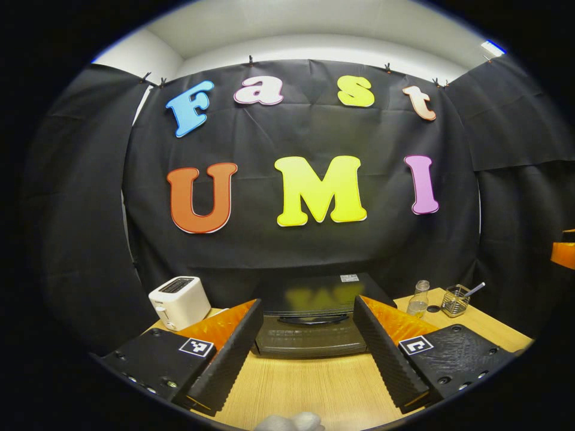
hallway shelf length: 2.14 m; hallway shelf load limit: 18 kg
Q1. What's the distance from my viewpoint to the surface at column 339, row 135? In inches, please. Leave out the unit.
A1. 27.7

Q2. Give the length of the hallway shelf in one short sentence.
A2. The hallway shelf is 2.14 m long.

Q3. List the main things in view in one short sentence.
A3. There are colourful letters on a dark curtain, a white boxy appliance, a dark box-shaped object, a clear container and a mesh holder on a wooden table, with gripper fingers in front.

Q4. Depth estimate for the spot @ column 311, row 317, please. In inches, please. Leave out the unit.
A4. 11.8

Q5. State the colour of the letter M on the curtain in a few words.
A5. Bright yellow

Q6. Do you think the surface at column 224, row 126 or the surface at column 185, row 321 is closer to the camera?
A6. surface at column 185, row 321

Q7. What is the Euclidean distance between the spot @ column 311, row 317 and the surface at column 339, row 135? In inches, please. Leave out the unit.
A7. 28.7

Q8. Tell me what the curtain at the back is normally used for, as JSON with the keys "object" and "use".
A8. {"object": "curtain", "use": "covering or screening off an area and blocking light"}

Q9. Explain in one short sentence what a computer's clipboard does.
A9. A clipboard temporarily holds copied or cut data so that it can be pasted elsewhere.

